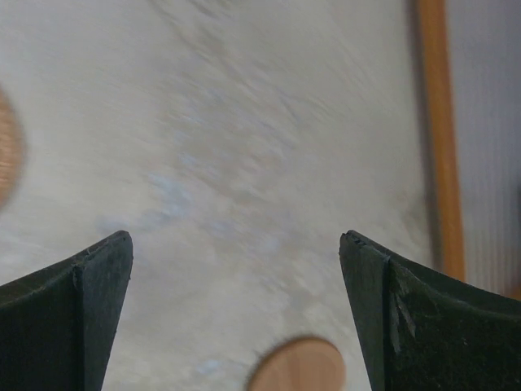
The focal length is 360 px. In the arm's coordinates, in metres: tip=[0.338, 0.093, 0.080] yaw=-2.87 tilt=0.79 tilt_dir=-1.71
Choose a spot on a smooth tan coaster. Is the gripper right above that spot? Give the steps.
Smooth tan coaster: at (303, 366)
Where the gripper would land: (191, 205)
Error right in the picture ≈ 0.086 m
Error up in the picture ≈ -0.137 m
Picture right, in the arm's axes = (cos(yaw), sin(yaw)) = (cos(-2.87), sin(-2.87)) = (-0.963, -0.268)
Picture up, in the arm's axes = (-sin(yaw), cos(yaw)) = (0.268, -0.963)
Move = error right × picture right + error up × picture up = 0.086 × (-0.963, -0.268) + (-0.137) × (0.268, -0.963) = (-0.120, 0.109) m
Target = tip + move = (0.338, 0.093) + (-0.120, 0.109) = (0.218, 0.202) m
Length of the move = √((-0.120)² + 0.109²) = 0.162 m
Lined up (within 0.02 m)? 0.162 ≥ 0.02, so no
